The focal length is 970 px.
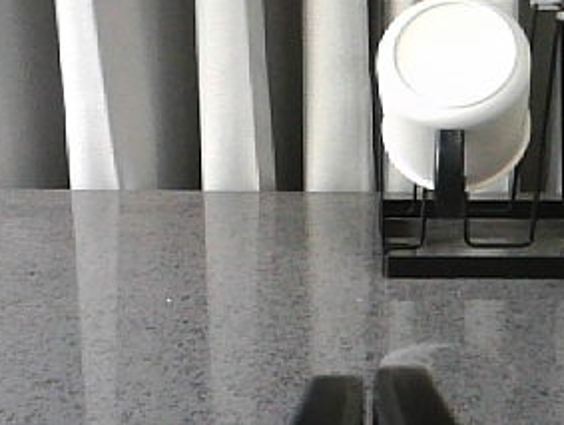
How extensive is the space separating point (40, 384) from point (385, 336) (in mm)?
169

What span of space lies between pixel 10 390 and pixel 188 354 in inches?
3.27

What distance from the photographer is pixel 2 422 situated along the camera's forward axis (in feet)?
1.444

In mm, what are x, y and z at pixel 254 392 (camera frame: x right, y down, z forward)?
(-12, 82, 455)

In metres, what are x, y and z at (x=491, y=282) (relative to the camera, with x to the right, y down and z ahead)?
(0.125, 0.042, 0.575)

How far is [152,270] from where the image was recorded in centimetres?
62.0

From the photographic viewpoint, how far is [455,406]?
1.417 feet

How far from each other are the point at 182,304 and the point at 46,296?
0.263ft

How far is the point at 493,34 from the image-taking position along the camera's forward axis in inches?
20.85

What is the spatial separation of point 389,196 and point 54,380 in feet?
1.093

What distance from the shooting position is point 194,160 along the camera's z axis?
831mm

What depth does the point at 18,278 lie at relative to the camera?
0.612m

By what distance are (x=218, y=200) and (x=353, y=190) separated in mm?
109

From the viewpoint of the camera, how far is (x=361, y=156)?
0.775m

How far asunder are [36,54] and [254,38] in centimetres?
18.7

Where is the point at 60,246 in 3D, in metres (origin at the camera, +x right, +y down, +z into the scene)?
(-0.145, 0.022, 0.669)

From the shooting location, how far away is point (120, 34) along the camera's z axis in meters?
0.772

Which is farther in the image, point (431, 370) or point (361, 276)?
point (361, 276)

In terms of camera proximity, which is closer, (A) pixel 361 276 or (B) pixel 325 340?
(B) pixel 325 340

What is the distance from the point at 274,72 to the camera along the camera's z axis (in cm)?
77.8

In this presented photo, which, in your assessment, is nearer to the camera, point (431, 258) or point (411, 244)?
point (431, 258)

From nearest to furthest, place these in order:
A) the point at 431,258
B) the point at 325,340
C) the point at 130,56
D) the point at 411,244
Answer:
1. the point at 325,340
2. the point at 431,258
3. the point at 411,244
4. the point at 130,56

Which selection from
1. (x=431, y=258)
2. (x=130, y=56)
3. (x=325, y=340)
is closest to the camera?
(x=325, y=340)
